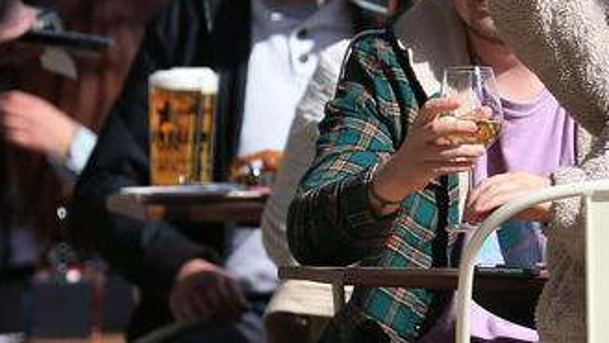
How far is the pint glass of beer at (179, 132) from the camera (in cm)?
1053.1
